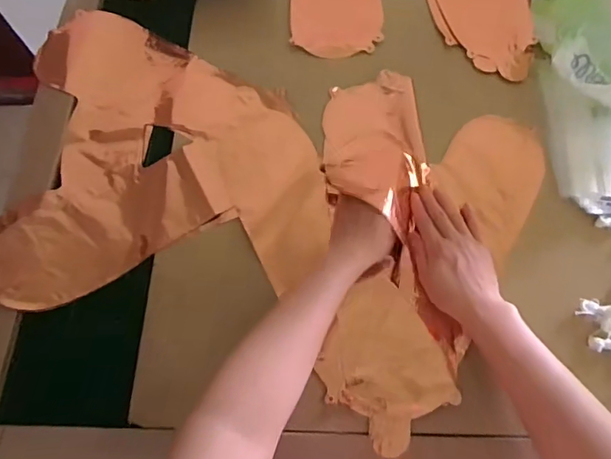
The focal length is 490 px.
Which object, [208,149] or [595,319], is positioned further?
[208,149]

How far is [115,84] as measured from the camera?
2.145 ft

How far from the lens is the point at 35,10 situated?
1199 mm

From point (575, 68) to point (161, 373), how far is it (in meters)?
0.596

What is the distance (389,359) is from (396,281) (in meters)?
0.083

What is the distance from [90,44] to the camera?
675 mm

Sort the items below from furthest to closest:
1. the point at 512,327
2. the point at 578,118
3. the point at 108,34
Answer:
the point at 108,34 > the point at 578,118 > the point at 512,327

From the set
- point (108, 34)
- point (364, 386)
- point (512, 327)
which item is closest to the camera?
point (512, 327)

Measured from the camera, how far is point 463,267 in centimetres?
50.6

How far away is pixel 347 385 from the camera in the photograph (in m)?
0.517

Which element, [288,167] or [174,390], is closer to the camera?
[174,390]

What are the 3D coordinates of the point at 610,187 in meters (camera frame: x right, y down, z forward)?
(0.361, -0.050, 0.557)

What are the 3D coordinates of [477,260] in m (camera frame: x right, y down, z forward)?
(0.184, 0.032, 0.514)

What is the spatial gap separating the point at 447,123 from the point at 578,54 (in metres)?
0.173

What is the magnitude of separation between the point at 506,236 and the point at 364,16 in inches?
13.93

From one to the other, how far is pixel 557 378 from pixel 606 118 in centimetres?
35.9

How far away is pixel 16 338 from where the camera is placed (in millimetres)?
548

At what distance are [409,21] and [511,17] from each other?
5.63 inches

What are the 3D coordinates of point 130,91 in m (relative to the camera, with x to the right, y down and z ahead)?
(-0.231, -0.184, 0.650)

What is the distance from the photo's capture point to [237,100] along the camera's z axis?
24.66 inches

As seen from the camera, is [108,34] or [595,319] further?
[108,34]

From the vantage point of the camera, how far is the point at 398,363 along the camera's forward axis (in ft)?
1.697

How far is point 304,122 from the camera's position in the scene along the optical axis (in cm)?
61.2
